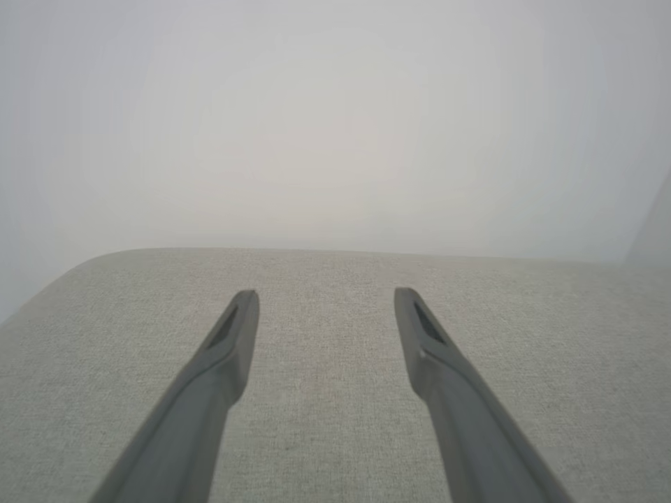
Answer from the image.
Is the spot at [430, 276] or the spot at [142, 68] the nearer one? the spot at [430, 276]
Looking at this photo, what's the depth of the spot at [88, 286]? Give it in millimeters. roughly 406 mm
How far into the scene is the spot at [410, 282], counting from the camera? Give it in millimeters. roughly 416 mm
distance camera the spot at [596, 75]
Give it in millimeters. roughly 563 mm
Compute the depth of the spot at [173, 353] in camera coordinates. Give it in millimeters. roughly 297 mm
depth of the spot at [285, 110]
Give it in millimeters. roughly 561 mm
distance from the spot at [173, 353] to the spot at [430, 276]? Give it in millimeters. roughly 296 mm
